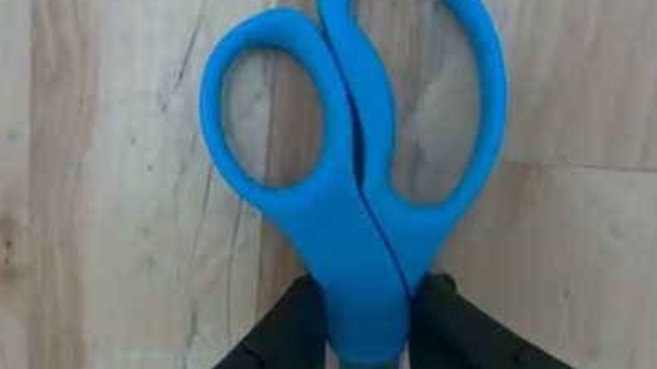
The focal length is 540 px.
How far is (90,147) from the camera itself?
99mm

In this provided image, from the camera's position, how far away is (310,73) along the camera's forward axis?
9.3 cm

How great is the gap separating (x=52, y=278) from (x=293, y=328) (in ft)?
0.177

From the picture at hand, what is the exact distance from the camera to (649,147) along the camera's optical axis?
0.100 metres

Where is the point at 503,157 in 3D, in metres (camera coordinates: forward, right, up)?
(0.100, 0.032, 0.005)

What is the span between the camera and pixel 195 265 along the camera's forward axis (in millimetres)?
102

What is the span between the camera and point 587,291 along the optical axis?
0.103m

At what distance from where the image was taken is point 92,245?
0.102 meters

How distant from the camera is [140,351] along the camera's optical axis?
10.4cm

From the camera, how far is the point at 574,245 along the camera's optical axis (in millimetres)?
102

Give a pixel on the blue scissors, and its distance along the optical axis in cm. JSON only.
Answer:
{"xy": [355, 178], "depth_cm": 9.5}

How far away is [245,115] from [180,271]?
33mm

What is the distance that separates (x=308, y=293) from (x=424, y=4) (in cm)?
5.5

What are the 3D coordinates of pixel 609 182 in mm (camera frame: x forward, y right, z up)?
(101, 52, 0)

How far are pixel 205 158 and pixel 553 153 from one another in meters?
0.064
